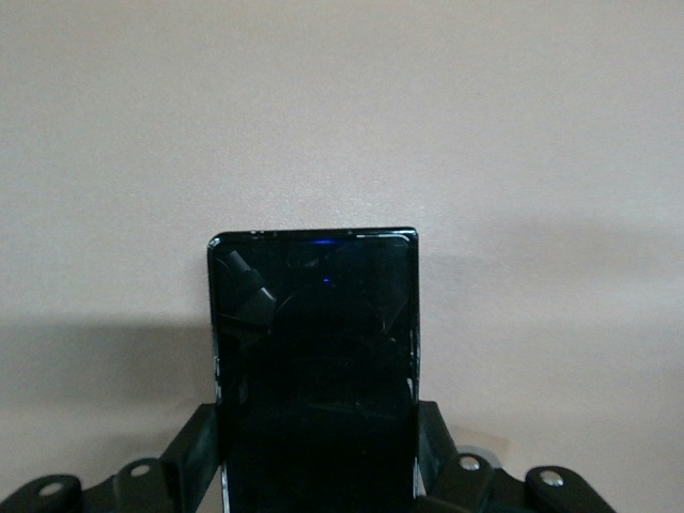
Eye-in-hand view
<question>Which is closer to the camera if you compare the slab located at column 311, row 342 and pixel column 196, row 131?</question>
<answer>the slab located at column 311, row 342</answer>
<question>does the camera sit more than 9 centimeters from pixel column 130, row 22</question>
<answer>yes</answer>
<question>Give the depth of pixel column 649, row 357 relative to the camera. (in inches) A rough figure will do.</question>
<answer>8 inches</answer>
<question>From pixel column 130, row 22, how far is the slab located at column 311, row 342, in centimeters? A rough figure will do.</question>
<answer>15 centimeters</answer>
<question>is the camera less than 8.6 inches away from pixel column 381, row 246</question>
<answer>yes</answer>
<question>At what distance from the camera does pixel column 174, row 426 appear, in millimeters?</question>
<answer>166 millimeters</answer>
